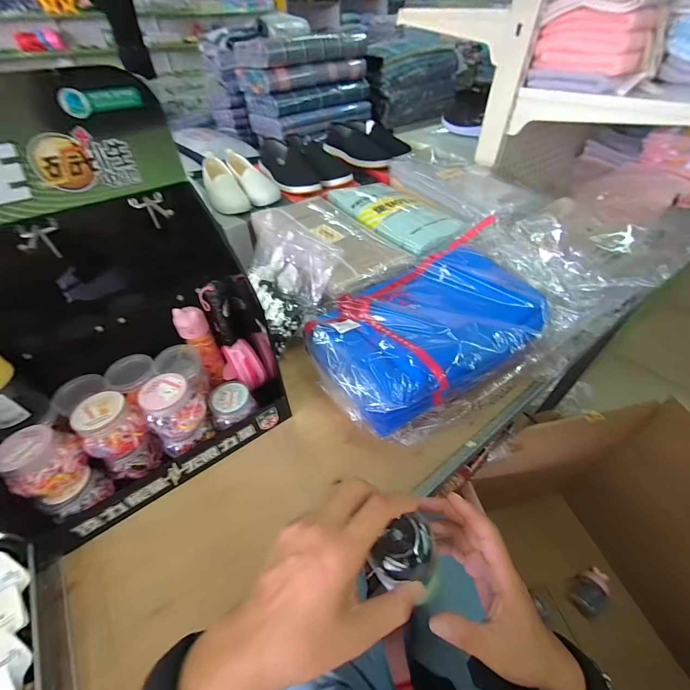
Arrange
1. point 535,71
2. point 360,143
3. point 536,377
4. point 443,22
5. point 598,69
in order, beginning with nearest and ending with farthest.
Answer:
1. point 536,377
2. point 598,69
3. point 535,71
4. point 443,22
5. point 360,143

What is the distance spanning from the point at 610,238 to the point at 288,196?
2.264ft

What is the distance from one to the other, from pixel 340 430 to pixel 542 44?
0.90m

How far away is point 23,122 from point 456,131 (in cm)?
101.4

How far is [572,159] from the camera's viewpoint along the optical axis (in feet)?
3.67

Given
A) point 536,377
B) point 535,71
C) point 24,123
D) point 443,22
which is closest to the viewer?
point 24,123

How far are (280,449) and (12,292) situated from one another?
59.1 cm

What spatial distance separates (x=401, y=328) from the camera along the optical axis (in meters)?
0.44

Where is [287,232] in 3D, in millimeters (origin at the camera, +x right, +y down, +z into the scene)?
(-111, -216, 613)

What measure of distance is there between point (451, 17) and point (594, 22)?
34.3 centimetres

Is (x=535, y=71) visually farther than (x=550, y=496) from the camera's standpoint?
No

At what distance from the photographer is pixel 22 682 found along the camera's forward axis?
0.27 meters

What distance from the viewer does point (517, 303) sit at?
46.8cm

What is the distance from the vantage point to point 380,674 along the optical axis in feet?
1.50

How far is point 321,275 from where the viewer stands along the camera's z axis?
0.54 metres

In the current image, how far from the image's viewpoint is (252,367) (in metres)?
0.46

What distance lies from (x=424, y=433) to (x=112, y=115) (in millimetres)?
494

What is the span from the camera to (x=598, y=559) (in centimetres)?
78.7

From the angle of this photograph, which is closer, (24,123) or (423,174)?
(24,123)

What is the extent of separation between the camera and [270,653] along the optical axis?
0.18 meters

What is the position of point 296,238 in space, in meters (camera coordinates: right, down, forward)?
(-0.090, -0.197, 0.591)

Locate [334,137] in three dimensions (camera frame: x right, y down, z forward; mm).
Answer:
(-31, -641, 985)

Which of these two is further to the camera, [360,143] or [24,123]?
[360,143]
